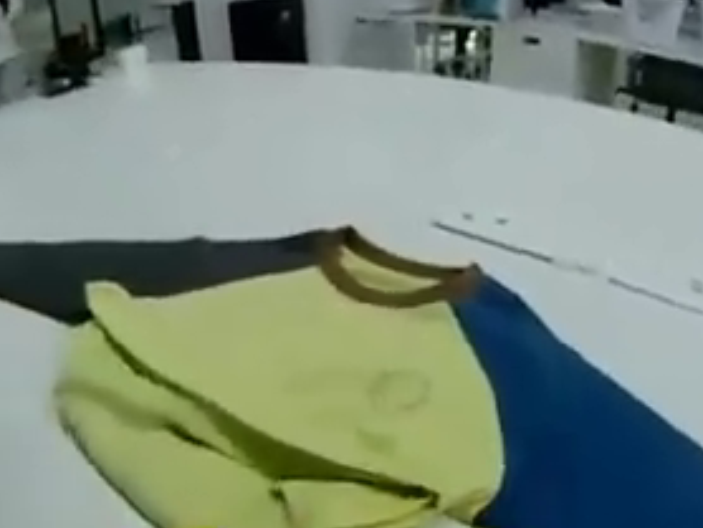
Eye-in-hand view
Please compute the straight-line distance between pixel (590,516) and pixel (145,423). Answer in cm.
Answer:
25.8 centimeters
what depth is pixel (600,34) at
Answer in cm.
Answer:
198.3 centimeters
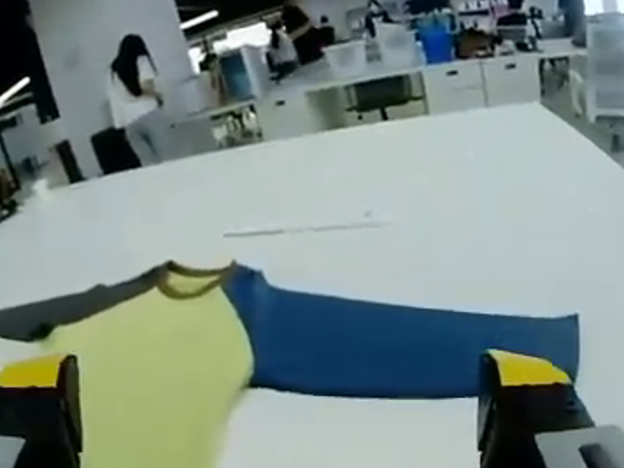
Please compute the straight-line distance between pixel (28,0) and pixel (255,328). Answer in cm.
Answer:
404.8 centimeters
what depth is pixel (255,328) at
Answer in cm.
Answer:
40.1 centimeters
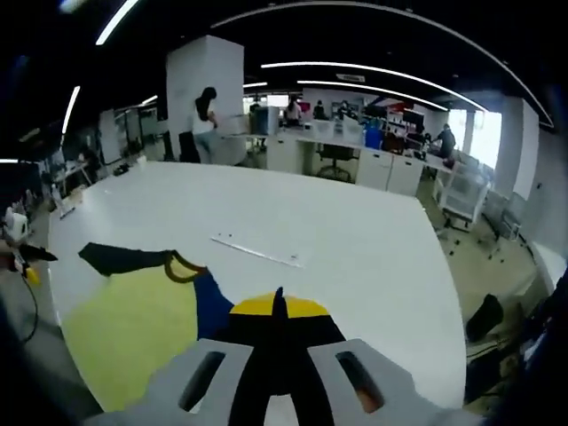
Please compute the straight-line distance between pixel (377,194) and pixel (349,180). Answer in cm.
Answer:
227.3 centimeters
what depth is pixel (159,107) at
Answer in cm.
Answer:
263.1 centimeters
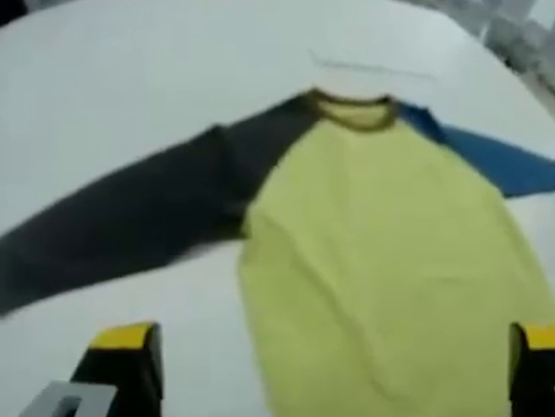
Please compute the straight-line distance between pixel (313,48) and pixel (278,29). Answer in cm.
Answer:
9.5 centimeters
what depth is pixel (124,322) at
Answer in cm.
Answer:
20.7 centimeters
